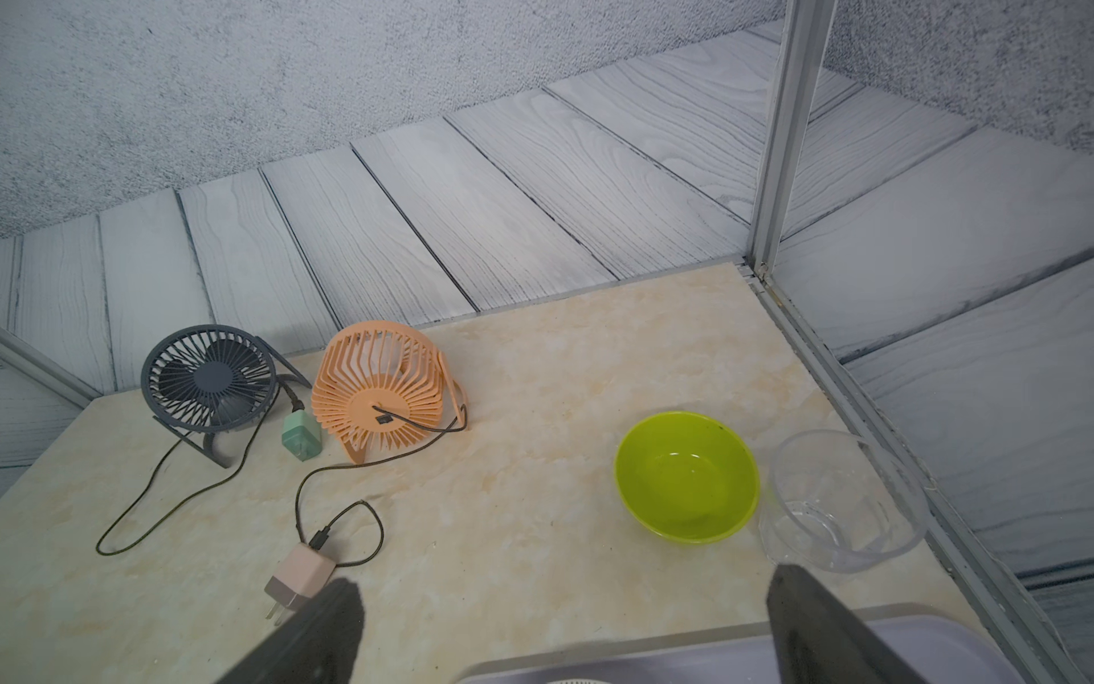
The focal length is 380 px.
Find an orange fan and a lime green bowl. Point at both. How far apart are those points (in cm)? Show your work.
Orange fan: pixel (385, 369), depth ~ 36.8 cm
Lime green bowl: pixel (685, 466), depth ~ 35.4 cm
Gap in the image plane ~ 29.5 cm
Depth gap = 36.8 - 35.4 = 1.4 cm
Total distance = sqrt(gap in the image plane**2 + depth gap**2) = sqrt(29.5**2 + 1.4**2) = 29.5 cm
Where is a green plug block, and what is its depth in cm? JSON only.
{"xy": [302, 433], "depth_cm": 45.0}
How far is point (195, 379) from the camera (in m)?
0.464
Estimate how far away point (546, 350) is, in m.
0.502
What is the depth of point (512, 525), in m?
0.362
